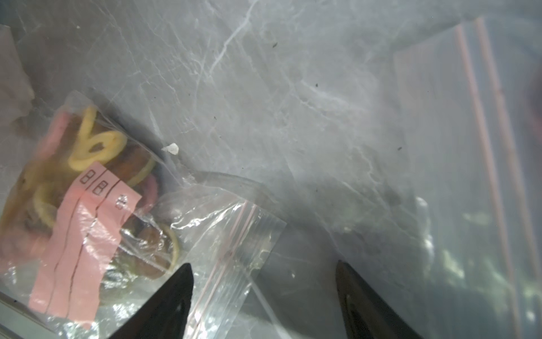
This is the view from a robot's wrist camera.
[request] Which of the gripper's sides, right or left, faces the pink label at (x=100, y=200) from the wrist camera's view?
[reply] left
[request] Would telling the robot to swing its gripper leftward in the camera frame send it toward it or away from it, with respect to the pink label at (x=100, y=200)?
[reply] toward it
